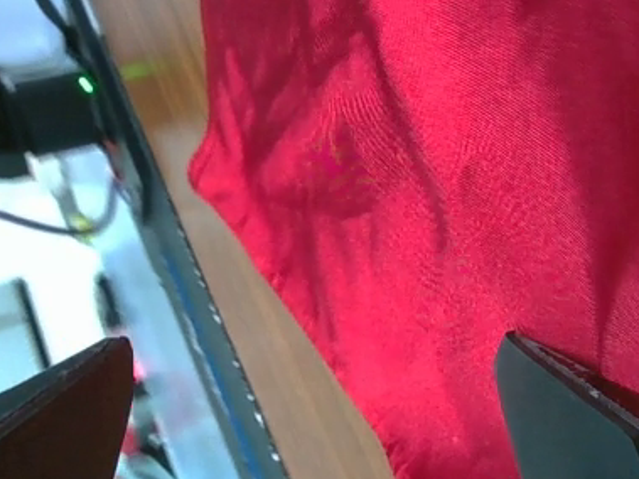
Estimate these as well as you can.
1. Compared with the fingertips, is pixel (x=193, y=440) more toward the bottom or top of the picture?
bottom
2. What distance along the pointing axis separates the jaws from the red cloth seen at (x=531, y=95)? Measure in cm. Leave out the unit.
1.9
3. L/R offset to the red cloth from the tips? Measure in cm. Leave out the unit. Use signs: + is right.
+3.9
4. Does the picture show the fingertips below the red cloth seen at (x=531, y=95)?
yes
